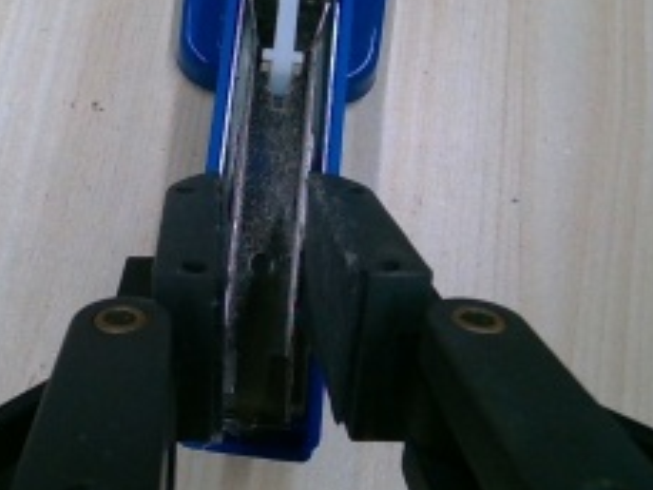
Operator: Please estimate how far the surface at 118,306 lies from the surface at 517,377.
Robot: The estimated distance from the surface at 517,377 to the surface at 118,306 is 45 mm.
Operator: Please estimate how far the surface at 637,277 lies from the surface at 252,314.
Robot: The estimated distance from the surface at 252,314 to the surface at 637,277 is 104 mm.
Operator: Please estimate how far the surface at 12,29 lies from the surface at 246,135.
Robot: The estimated distance from the surface at 246,135 to the surface at 12,29 is 88 mm.
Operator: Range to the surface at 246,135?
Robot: The picture puts the surface at 246,135 at a depth of 103 mm.
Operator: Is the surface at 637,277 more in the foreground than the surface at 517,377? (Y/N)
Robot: N
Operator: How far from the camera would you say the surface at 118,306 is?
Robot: The distance between the lens and the surface at 118,306 is 72 mm.
